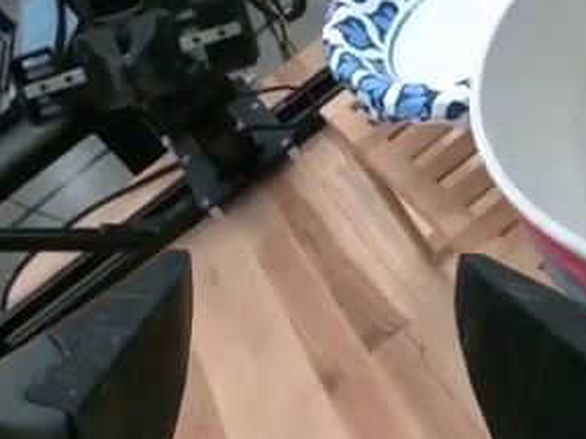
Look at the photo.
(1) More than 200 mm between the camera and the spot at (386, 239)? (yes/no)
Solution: yes
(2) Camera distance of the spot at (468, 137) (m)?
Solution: 0.364 m
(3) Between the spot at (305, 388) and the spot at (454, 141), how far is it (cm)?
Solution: 25.9 cm
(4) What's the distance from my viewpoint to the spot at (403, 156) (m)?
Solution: 0.383 m
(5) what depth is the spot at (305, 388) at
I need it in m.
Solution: 0.540 m
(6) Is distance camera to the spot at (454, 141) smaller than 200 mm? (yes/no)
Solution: no
